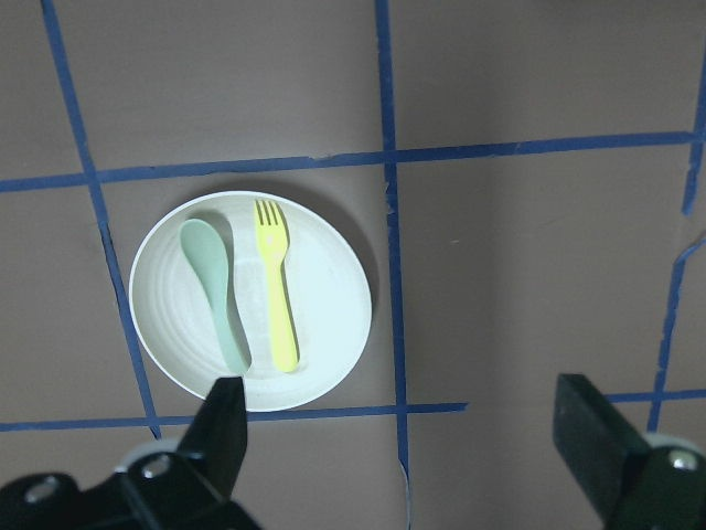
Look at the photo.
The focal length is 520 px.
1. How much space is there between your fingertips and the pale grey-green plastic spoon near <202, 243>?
The pale grey-green plastic spoon near <202, 243> is 30 cm away.
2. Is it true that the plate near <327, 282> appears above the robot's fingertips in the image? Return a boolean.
True.
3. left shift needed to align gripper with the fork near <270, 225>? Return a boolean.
true
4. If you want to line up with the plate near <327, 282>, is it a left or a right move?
I'm going with left.
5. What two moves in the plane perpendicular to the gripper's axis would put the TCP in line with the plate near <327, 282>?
To center the plate near <327, 282> on the tool axis, the gripper moves 5 cm to the left and 4 cm down.
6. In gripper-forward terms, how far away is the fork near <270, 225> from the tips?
The fork near <270, 225>: 26 cm.
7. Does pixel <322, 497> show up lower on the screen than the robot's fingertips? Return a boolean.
True.
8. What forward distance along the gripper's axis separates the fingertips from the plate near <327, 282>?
About 28 cm, forward only.
